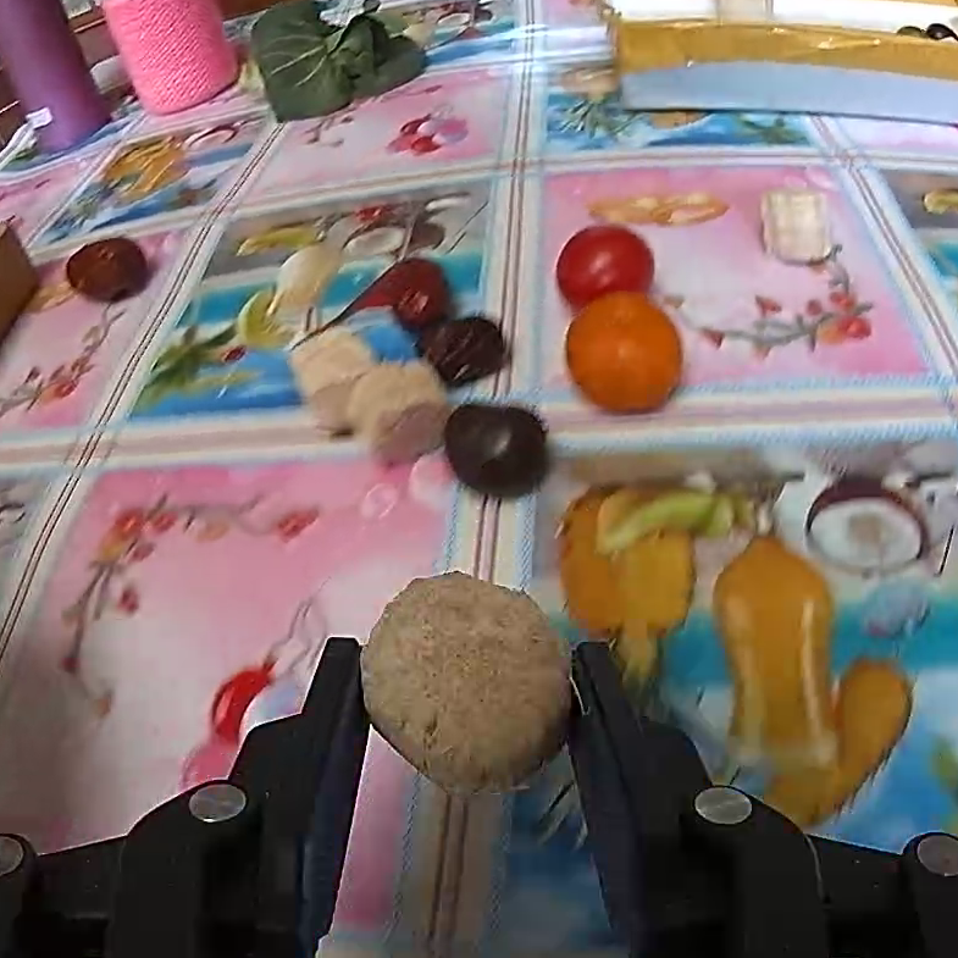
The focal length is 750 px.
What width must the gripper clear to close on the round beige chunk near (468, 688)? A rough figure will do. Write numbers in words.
twenty-nine millimetres
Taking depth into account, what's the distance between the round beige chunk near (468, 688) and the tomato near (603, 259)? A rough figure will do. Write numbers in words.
one hundred fifty-seven millimetres
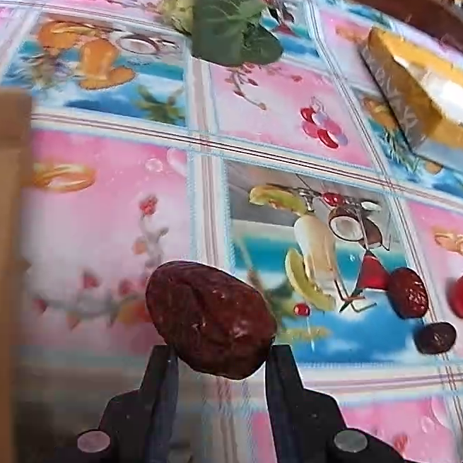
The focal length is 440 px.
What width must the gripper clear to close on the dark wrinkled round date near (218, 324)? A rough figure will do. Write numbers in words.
twenty-eight millimetres
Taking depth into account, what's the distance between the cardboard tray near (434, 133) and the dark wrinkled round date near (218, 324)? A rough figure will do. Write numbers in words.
three hundred seven millimetres
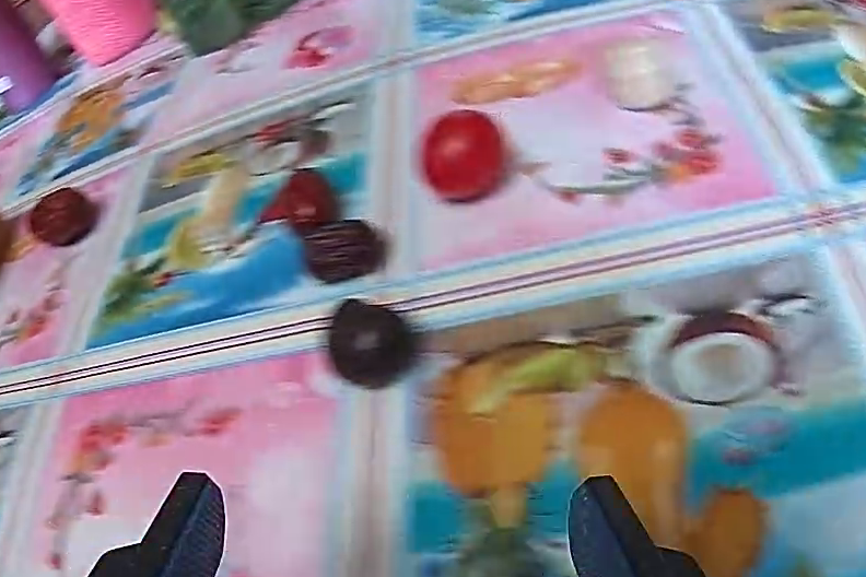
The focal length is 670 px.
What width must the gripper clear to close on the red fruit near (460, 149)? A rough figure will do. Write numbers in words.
twenty-nine millimetres
